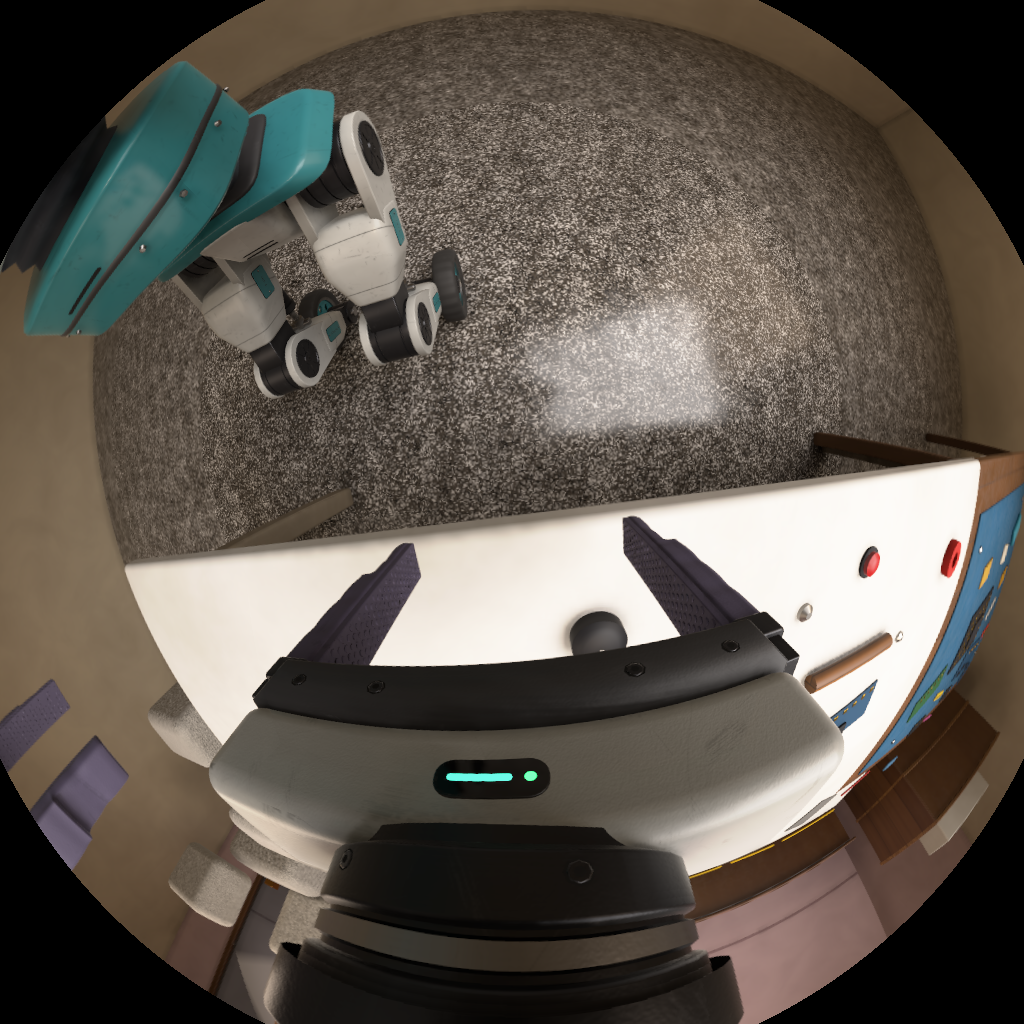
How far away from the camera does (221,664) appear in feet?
1.146

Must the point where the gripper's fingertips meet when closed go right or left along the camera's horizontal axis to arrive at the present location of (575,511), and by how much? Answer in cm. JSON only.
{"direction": "right", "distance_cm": 5.1}

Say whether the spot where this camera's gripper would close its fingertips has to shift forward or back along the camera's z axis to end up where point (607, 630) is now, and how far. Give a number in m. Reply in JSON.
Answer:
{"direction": "forward", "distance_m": 0.068}

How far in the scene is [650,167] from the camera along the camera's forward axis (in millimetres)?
689

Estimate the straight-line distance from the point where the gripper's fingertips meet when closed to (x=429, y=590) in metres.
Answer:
0.126

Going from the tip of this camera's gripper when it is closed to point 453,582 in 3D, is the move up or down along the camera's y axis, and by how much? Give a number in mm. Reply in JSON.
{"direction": "down", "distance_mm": 39}

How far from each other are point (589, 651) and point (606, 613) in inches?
1.48

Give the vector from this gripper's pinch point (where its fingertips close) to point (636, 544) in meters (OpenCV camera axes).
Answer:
(0.062, -0.005, -0.034)

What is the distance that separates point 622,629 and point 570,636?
0.158 feet

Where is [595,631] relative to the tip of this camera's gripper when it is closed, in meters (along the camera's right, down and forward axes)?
(0.067, 0.080, 0.068)

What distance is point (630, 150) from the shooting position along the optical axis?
67.0 cm

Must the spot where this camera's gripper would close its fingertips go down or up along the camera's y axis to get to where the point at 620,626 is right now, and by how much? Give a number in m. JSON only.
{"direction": "down", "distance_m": 0.078}

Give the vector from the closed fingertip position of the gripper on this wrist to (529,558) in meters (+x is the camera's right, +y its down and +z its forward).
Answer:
(0.010, 0.016, 0.076)

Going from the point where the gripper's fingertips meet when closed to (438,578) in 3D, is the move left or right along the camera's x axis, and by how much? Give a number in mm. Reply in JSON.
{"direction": "left", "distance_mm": 68}

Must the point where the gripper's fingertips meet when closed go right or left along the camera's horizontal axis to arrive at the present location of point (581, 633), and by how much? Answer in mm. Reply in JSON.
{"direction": "right", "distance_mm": 56}

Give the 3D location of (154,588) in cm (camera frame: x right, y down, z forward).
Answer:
(-57.3, 12.3, 32.3)

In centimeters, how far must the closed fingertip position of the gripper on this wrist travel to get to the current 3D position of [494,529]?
7.8

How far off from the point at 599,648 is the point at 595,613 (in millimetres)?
32

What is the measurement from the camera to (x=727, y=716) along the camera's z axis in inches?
1.77

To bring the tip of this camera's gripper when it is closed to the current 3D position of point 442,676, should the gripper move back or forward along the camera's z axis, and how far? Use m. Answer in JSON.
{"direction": "back", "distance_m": 0.136}
